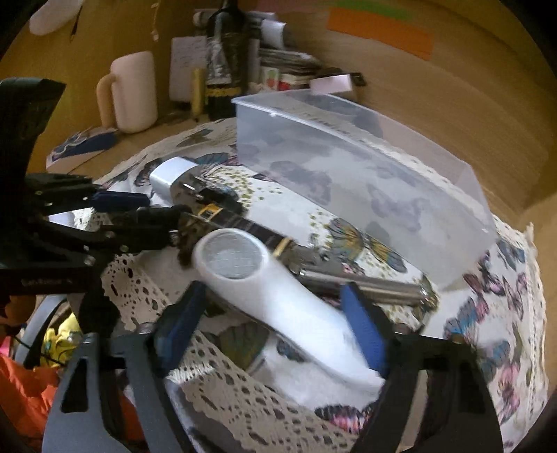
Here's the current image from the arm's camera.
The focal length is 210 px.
please estimate depth for the surface at (x=299, y=316)
Its depth is about 9.8cm.

please estimate depth for the surface at (x=308, y=379)
Its depth is about 9.8cm.

please estimate depth for the surface at (x=197, y=69)
Its depth is about 30.1cm.

please estimate depth for the surface at (x=447, y=225)
Its depth is about 11.9cm.

please estimate depth for the surface at (x=144, y=149)
Its depth is about 24.7cm.

please estimate depth for the surface at (x=384, y=245)
Its depth is about 17.1cm.

The surface at (x=301, y=386) is how far from the camera?
9.5cm from the camera.

